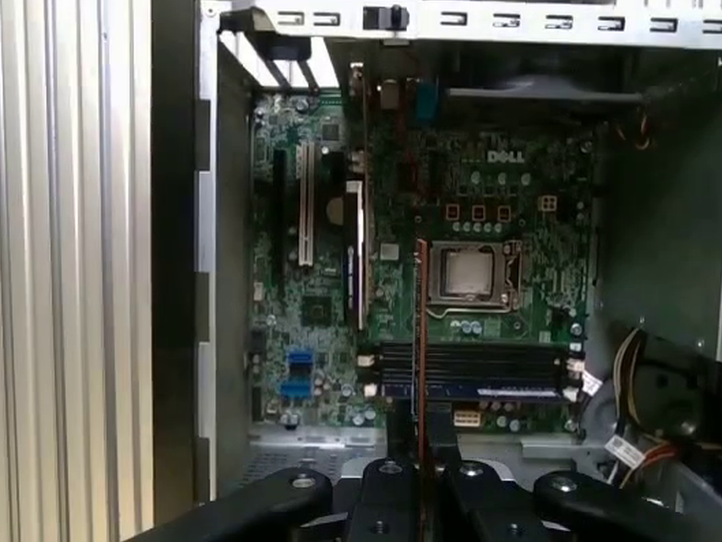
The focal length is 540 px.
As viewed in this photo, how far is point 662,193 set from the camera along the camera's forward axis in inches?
11.87

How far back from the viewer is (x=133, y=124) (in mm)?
401

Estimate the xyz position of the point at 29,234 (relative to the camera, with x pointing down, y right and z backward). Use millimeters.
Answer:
(-28, -253, -414)

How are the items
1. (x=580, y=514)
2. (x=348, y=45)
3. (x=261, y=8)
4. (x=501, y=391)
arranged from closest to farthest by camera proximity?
(x=580, y=514)
(x=261, y=8)
(x=348, y=45)
(x=501, y=391)

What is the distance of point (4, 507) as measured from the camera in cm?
44.2

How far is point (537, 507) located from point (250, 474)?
302mm

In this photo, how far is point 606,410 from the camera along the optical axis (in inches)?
16.02

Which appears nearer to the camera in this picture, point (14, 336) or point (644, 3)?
point (644, 3)

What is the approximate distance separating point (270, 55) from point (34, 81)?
0.246m

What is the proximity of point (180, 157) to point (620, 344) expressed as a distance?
0.334 meters

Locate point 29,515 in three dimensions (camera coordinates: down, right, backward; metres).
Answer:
(0.198, -0.269, -0.441)

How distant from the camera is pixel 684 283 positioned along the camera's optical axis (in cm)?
27.7

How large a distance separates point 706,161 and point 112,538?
0.493 metres

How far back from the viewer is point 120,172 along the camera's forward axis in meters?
0.406

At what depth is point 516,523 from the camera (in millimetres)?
91

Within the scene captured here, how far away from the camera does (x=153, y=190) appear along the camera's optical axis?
0.237 meters

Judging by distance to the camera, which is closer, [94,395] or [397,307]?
[397,307]

